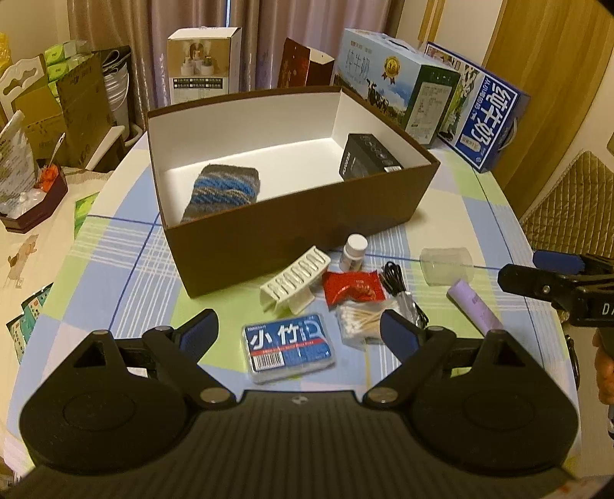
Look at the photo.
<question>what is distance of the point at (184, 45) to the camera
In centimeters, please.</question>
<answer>42.6 centimeters, roughly.</answer>
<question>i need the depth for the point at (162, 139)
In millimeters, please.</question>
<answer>The point at (162, 139) sits about 385 millimeters away.</answer>
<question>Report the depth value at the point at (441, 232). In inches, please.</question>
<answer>Its depth is about 16.8 inches.</answer>
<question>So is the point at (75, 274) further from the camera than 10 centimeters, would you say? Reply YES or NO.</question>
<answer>YES</answer>
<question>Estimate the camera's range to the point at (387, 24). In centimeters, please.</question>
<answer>That's 108.1 centimeters.</answer>
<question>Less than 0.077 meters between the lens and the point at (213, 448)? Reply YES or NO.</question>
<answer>YES</answer>
